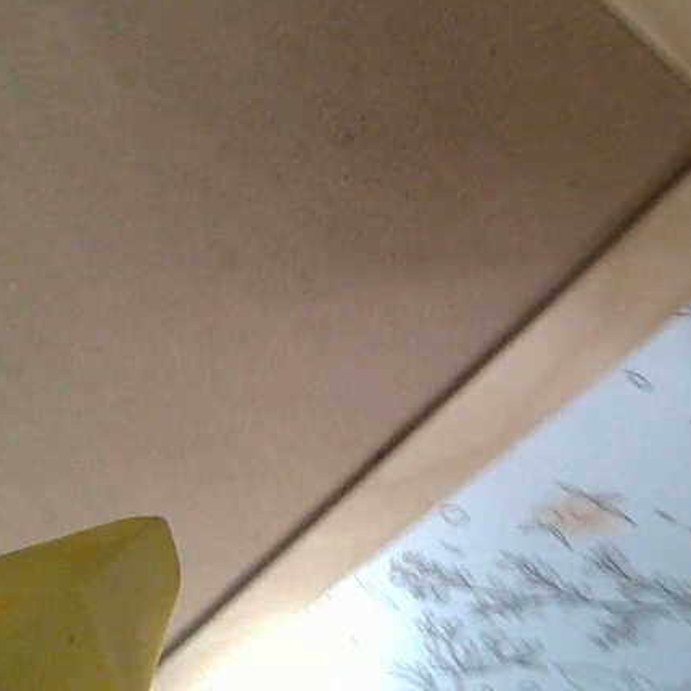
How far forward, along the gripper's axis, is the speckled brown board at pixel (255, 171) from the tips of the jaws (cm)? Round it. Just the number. 6
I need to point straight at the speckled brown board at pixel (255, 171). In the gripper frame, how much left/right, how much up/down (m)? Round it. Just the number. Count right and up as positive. [-0.04, 0.04]
